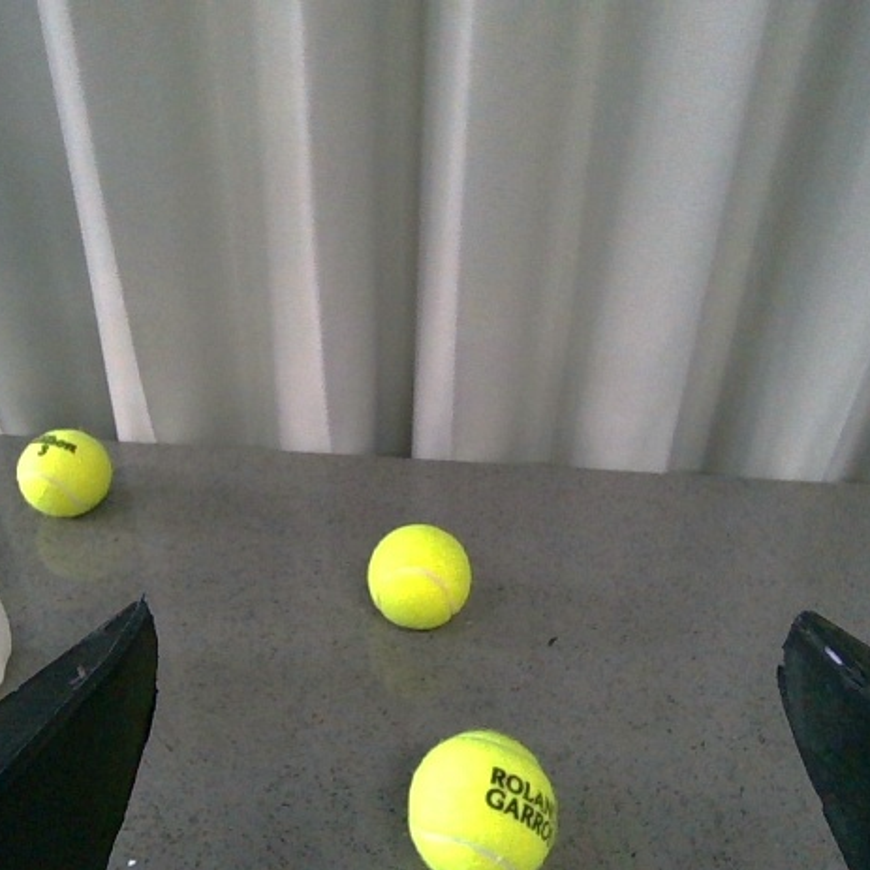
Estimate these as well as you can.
- gripper to the ball seen at (480, 799): go left or go right? Use a full sentence.
- Relative to the gripper, the ball seen at (480, 799) is on the right.
- In the camera on the hand, the ball seen at (480, 799) is how much up or down from the gripper center line? (Unit: meters) Use a full sentence.
- In the tool frame, the up-or-down offset from the tool line to the ball seen at (480, 799) is 0.215 m down.
- Camera distance of the ball seen at (480, 799)? (Unit: meters) Use a full sentence.
- The z-distance from the camera to the ball seen at (480, 799) is 0.318 m.
